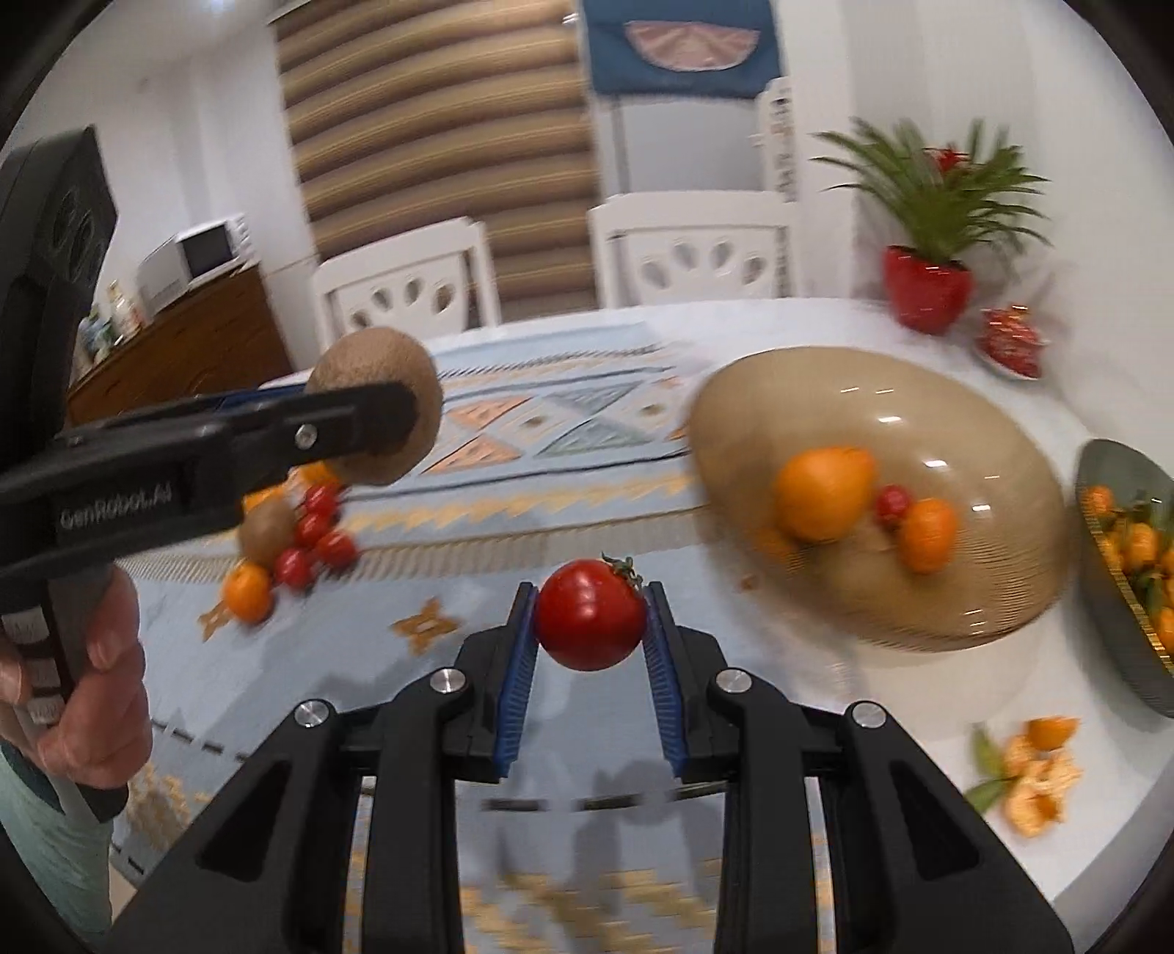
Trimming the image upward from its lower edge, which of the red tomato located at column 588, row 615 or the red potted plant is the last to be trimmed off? The red potted plant
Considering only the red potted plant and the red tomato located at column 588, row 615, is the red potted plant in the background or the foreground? The background
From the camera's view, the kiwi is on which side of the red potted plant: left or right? Left
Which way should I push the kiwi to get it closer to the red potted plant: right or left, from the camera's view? Right
